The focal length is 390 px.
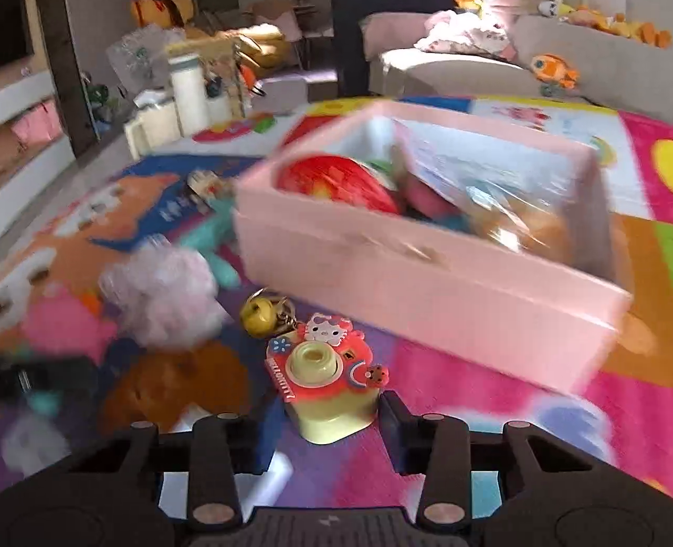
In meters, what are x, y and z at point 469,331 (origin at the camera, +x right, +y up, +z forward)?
(0.063, -0.027, 0.176)

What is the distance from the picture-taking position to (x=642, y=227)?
27.1 centimetres

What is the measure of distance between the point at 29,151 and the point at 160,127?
2.041 metres

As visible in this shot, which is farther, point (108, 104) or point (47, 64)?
point (108, 104)

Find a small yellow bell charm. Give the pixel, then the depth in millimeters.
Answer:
(261,314), 194 millimeters

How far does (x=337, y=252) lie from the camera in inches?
7.29

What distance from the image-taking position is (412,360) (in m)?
0.191

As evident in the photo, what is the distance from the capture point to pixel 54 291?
0.250 m

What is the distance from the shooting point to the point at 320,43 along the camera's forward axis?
3592 millimetres

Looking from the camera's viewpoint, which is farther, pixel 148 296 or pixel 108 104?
pixel 108 104

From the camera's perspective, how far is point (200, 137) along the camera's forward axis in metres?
0.481

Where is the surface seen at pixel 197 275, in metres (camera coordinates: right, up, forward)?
(-0.075, 0.000, 0.204)

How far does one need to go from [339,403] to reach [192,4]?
118.54 inches

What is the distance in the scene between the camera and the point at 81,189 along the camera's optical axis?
0.723 meters

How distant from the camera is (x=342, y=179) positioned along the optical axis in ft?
0.642

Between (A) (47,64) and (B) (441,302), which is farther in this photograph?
(A) (47,64)

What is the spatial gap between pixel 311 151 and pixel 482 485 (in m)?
0.219

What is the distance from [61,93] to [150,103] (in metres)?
2.295
